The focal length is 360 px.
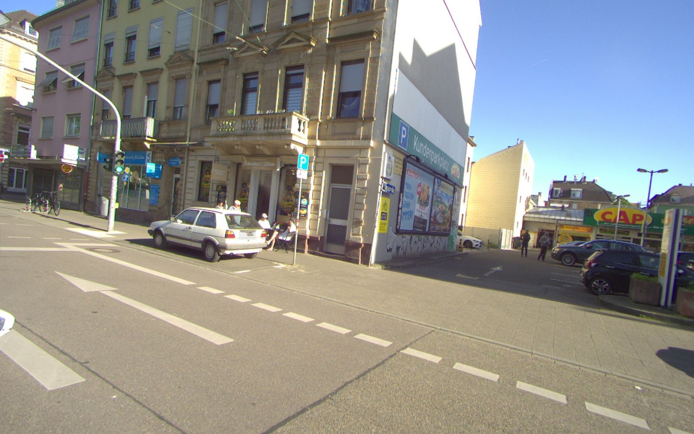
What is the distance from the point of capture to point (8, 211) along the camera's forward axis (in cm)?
1794

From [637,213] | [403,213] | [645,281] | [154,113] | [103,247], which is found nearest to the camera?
[645,281]

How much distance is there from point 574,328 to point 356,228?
23.4 ft

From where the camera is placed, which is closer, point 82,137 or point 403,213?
point 403,213

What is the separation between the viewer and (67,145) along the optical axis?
23792 millimetres

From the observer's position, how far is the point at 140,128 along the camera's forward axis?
18274mm

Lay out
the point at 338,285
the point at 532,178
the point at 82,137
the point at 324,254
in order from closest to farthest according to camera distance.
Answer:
the point at 338,285 < the point at 324,254 < the point at 82,137 < the point at 532,178

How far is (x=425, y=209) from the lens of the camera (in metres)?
16.3

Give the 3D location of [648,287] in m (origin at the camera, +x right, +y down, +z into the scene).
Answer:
(7.74, 1.51, 9.21)

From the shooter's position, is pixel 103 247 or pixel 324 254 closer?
pixel 103 247

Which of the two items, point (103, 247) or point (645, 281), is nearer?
point (645, 281)

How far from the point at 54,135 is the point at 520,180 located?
4451 cm

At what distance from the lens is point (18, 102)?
36.5 meters

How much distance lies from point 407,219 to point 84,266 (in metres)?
10.6

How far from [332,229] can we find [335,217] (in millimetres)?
468

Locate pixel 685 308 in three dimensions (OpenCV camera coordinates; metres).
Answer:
(7.82, 1.82, 8.27)

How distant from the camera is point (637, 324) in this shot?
25.2ft

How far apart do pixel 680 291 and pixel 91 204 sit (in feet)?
90.5

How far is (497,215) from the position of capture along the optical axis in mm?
43288

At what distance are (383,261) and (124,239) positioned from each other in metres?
9.29

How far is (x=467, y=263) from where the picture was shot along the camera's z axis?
1672 cm

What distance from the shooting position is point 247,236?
10.3 metres

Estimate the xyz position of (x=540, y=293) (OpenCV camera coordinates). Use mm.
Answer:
(5570, 1870, 10362)
